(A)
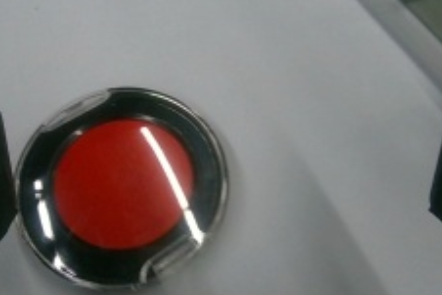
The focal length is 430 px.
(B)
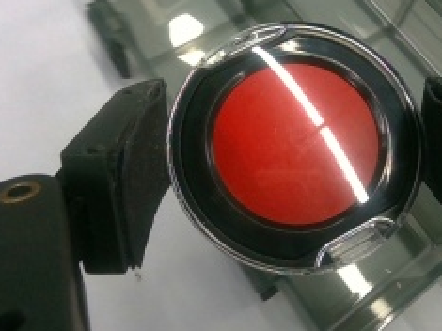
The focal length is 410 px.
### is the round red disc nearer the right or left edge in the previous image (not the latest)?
left

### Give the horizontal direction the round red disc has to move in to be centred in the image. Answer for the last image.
left

